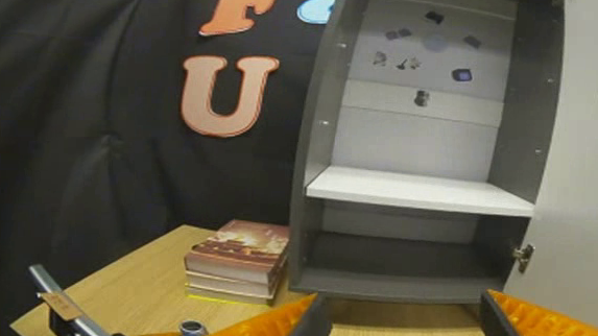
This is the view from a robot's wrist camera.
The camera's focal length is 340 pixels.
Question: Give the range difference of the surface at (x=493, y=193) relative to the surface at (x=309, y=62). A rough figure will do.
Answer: -40 centimeters

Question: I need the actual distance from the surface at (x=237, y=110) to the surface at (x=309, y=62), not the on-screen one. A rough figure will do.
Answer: 28 centimeters

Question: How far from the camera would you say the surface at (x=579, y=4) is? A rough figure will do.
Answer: 32 centimeters

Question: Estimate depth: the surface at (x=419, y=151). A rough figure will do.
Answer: 76 centimeters

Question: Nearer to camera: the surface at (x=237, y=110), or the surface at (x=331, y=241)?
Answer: the surface at (x=331, y=241)

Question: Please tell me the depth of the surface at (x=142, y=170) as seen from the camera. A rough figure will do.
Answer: 116 centimeters

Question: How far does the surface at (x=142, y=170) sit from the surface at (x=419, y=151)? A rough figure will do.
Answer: 98 centimeters

